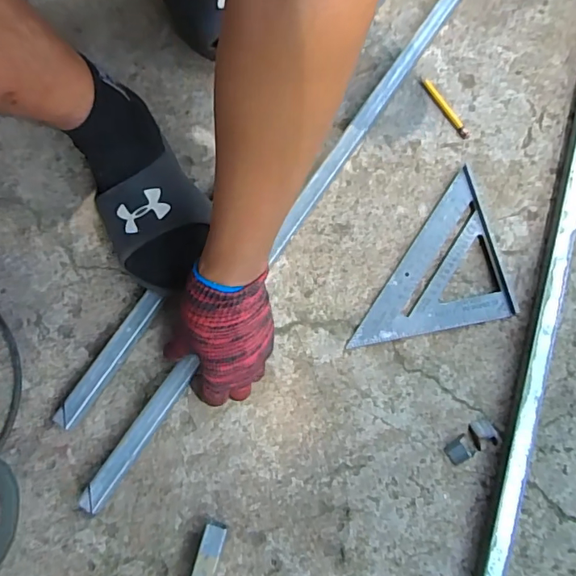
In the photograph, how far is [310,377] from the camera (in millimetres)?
505

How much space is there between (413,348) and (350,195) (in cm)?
18.8

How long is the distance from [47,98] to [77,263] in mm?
216

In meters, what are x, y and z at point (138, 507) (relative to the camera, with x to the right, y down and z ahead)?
(-0.147, 0.215, 0.474)

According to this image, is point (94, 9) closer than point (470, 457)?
No

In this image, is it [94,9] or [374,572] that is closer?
[374,572]

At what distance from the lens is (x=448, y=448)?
1.572 ft

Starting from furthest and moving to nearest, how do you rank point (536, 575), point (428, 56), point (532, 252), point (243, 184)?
point (428, 56) → point (532, 252) → point (536, 575) → point (243, 184)

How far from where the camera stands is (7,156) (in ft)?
1.927

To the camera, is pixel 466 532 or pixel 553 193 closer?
pixel 466 532

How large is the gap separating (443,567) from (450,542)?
0.023 m

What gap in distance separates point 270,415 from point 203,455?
7.7 centimetres

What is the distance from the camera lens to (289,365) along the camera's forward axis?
0.509 meters

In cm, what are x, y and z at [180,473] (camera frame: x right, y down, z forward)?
(-10.7, 18.5, 48.2)

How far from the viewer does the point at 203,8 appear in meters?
0.577

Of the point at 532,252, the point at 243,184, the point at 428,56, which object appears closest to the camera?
the point at 243,184

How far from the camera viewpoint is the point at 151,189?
478 mm

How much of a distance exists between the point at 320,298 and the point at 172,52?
379mm

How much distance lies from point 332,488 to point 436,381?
0.149 m

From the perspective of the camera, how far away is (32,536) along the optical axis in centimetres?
46.6

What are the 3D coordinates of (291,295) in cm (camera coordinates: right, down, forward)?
(0.4, 0.8, 53.2)

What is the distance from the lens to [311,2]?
0.243 m

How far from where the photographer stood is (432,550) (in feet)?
1.487
